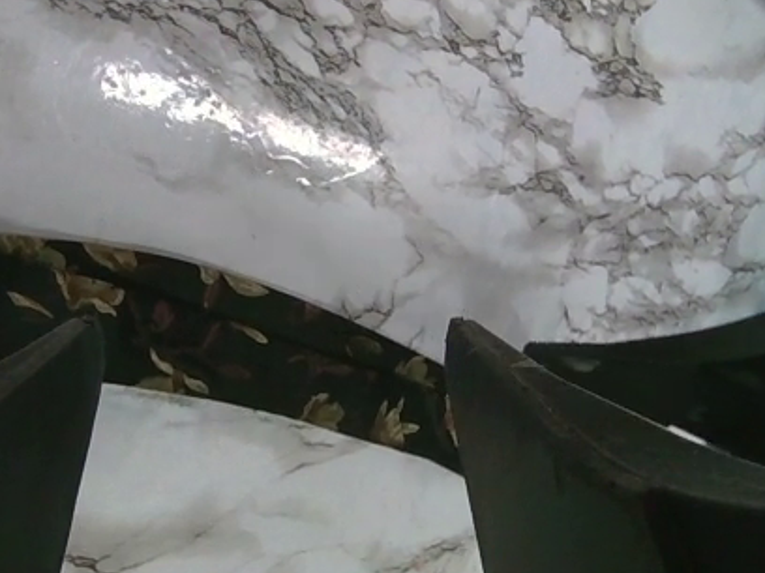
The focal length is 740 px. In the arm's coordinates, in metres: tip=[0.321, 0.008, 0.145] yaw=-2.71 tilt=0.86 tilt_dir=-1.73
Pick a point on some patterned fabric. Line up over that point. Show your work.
Patterned fabric: at (190, 328)
Spot straight below the gripper: (82, 237)
Offset right in the image ≈ 0.036 m
Offset up in the image ≈ -0.037 m
Image right, in the arm's axes = (cos(yaw), sin(yaw)) = (cos(-2.71), sin(-2.71)) = (-0.908, -0.418)
Image up, in the arm's axes = (-sin(yaw), cos(yaw)) = (0.418, -0.908)
Move = offset right × image right + offset up × image up = 0.036 × (-0.908, -0.418) + (-0.037) × (0.418, -0.908) = (-0.048, 0.019) m
Goal = tip + move = (0.321, 0.008) + (-0.048, 0.019) = (0.273, 0.027) m
Length of the move = √((-0.048)² + 0.019²) = 0.052 m
Already lined up (within 0.02 m)? 0.052 ≥ 0.02, so no
